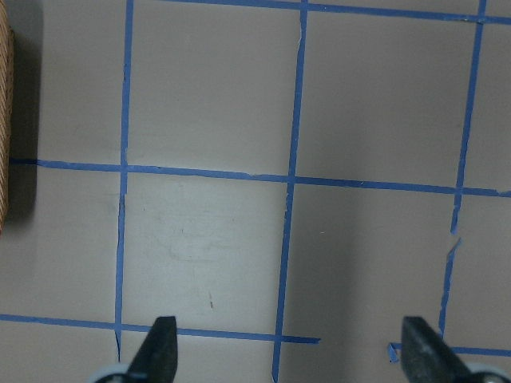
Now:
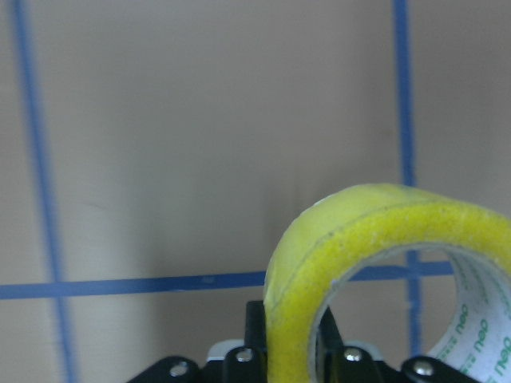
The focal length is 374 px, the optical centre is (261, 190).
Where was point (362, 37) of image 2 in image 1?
[428, 40]
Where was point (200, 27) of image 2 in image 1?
[347, 23]
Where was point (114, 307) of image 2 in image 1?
[275, 167]
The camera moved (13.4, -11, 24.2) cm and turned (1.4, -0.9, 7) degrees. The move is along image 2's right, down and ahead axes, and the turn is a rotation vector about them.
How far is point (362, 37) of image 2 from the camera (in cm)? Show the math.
Same point in image 1: (428, 40)
Lens distortion: small
Corrected for the turn = (428, 40) rotated by (-1.4, 0.9, -7) degrees = (414, 30)
Disparity in x = 414 − 362 = 52 px
Pixels from centre = 414 − 261 = 153 px
Depth = (focal length × move right − pixels from centre × move ahead) / disparity = (374 × 13.4 − 153 × 24.2) / 52 = (5011.6 − 3702.6) / 52 = 1309 / 52 = 25.2 cm
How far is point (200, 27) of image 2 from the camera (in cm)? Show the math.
Same point in image 1: (347, 23)
Lens distortion: small
Corrected for the turn = (347, 23) rotated by (-1.4, 0.9, -7) degrees = (332, 24)
Disparity in x = 332 − 200 = 132 px
Pixels from centre = 332 − 261 = 71 px
Depth = (focal length × move right − pixels from centre × move ahead) / disparity = (374 × 13.4 − 71 × 24.2) / 132 = (5011.6 − 1718.2) / 132 = 3293.4 / 132 = 24.9 cm
